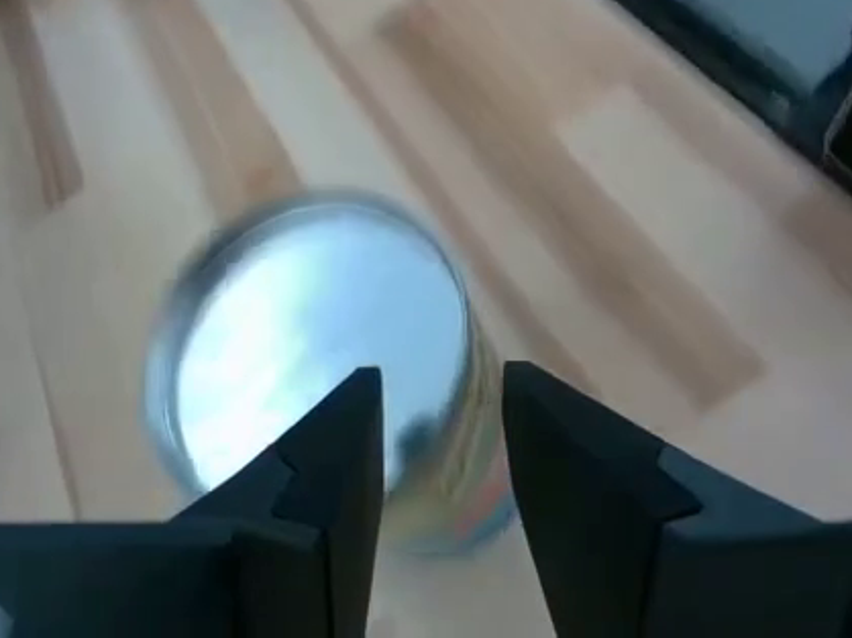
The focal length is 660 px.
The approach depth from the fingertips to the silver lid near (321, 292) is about 2.5 cm.
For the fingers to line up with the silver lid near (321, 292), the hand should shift 2.2 cm to the left.
